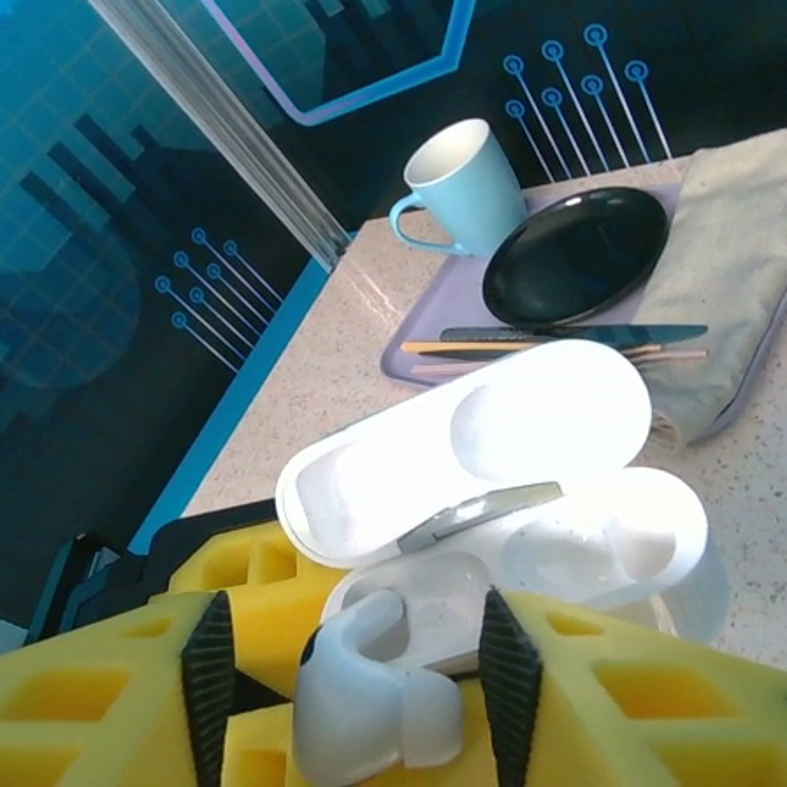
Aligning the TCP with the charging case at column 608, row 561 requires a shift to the right.
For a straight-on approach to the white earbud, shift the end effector zero centimetres to the right and one centimetre down.
